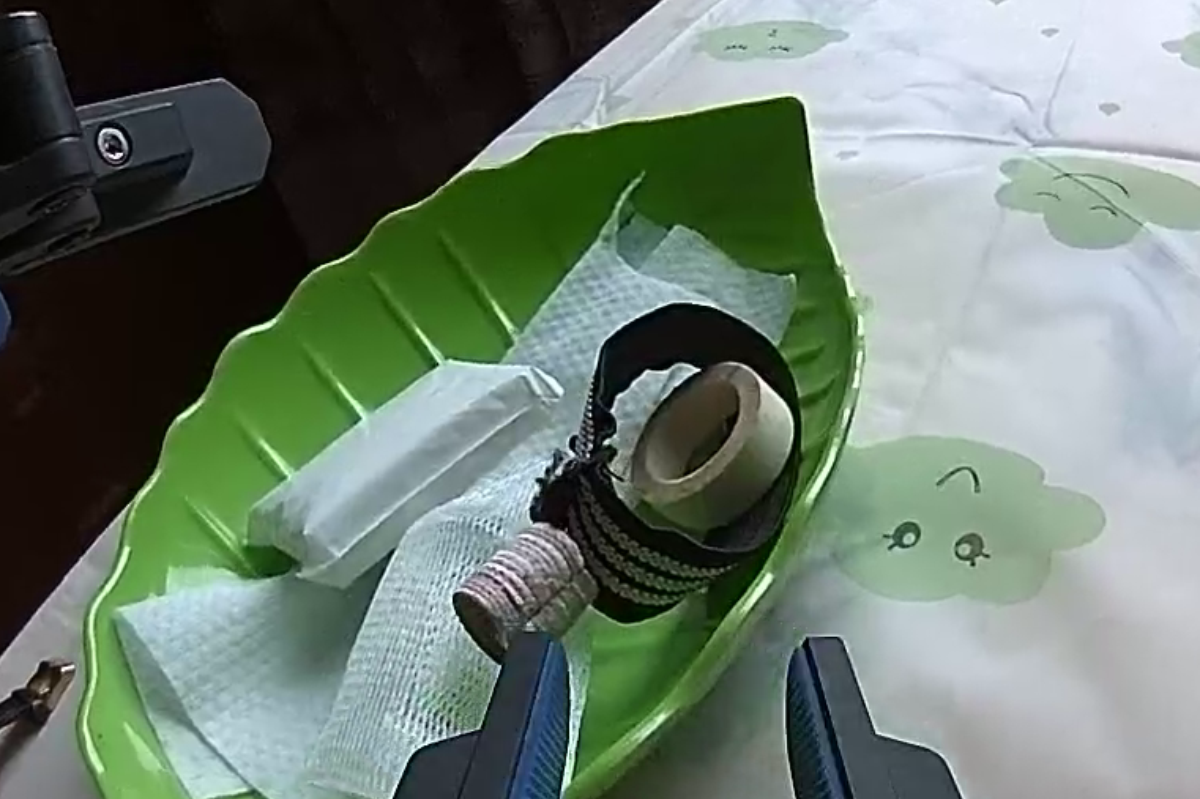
If image x increased to the left instead, would the x of the white tissue pack minus the x of the tape roll located at 713,431 be positive or negative?
Answer:
positive
If this photo were rotated a full 360 degrees, would the tape roll located at 713,431 end up to the right or left of the small bandage roll located at 529,585?
Answer:
right
Is the pixel column number of the white tissue pack higher than that of the image's centre column?
Answer:
no
If a banner gradually covered the image from the top down, which of the small bandage roll located at 529,585 or the tape roll located at 713,431 would be hidden first?
Answer:
the tape roll
